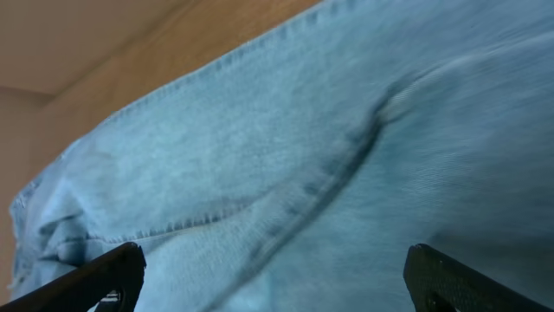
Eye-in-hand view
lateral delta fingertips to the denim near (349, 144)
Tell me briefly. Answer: The TCP must translate sideways to align with the denim near (349, 144), by 1.8 in right.
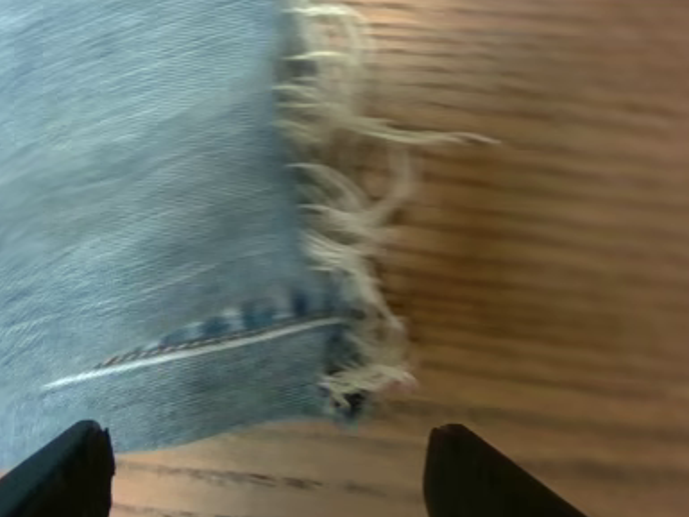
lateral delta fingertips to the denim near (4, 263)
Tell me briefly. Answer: The TCP must translate sideways to align with the denim near (4, 263), by 2.4 in left.
